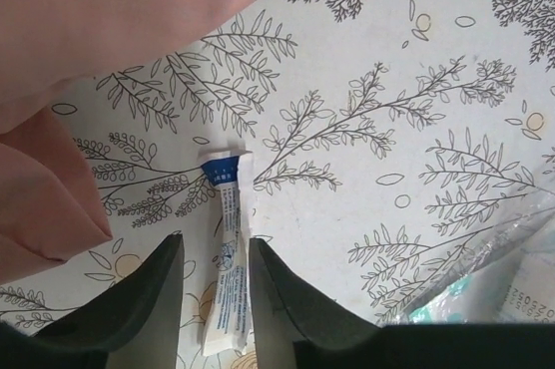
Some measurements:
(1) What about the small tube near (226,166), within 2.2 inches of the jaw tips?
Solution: yes
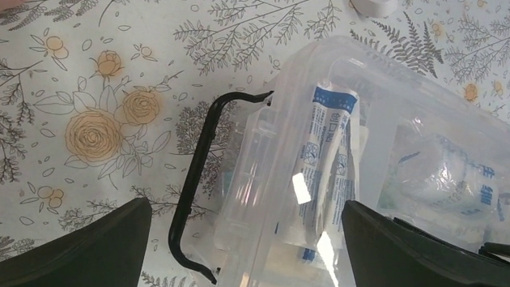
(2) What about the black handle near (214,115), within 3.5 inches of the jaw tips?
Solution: no
